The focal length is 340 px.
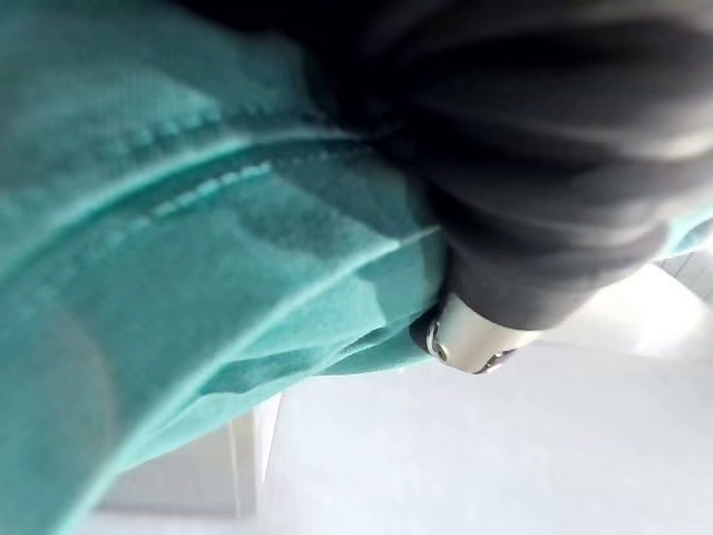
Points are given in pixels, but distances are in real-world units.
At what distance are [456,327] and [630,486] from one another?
2.942ft

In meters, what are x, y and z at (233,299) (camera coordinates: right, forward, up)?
(-0.024, 0.060, -0.004)

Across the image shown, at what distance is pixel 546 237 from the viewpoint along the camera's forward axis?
61 millimetres

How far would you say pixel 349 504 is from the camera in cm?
58.8

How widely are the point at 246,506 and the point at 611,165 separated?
0.675m

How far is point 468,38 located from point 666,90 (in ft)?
0.088

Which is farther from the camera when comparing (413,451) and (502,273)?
(413,451)

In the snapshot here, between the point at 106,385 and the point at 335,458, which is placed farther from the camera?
the point at 335,458

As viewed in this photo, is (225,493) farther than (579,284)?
Yes

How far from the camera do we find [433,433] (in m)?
0.709

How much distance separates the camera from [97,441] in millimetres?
55

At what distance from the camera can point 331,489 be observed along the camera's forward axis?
0.598m

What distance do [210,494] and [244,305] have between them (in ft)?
2.114

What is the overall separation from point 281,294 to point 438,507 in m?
0.694

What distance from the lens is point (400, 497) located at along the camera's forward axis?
0.611 meters

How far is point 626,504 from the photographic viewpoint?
2.171ft

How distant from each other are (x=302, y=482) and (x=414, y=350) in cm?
62.0

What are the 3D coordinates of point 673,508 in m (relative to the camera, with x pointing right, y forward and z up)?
(0.606, 0.661, -0.458)

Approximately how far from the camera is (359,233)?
2.62 inches

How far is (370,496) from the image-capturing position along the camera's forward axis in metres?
0.602

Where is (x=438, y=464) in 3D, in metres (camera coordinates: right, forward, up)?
(0.138, 0.663, -0.365)
